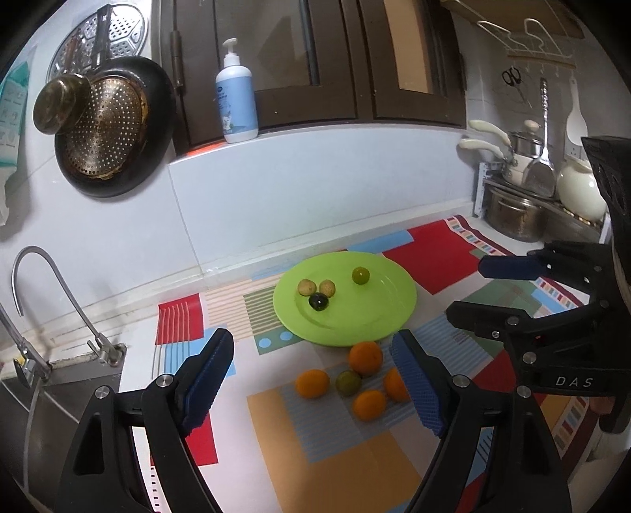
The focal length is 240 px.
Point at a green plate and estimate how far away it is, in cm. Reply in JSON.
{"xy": [374, 319], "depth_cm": 32.5}
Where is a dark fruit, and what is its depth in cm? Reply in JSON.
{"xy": [319, 302], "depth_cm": 34.5}
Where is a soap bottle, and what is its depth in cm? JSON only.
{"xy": [236, 98], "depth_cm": 29.5}
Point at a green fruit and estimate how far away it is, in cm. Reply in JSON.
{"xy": [348, 382], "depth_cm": 23.4}
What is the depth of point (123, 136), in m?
0.217
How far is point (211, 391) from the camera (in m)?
0.080
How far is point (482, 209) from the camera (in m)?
0.561
